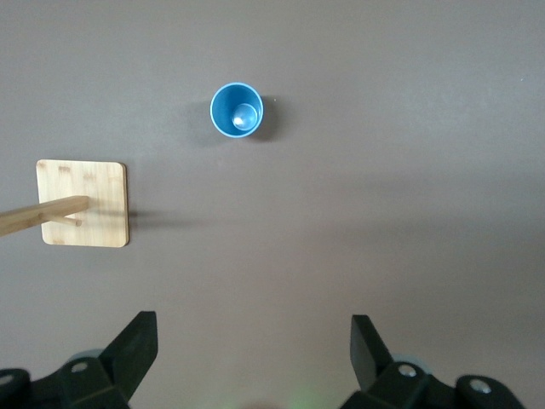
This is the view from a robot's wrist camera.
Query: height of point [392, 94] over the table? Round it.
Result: It's 0 cm up.
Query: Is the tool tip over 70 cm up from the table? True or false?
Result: false
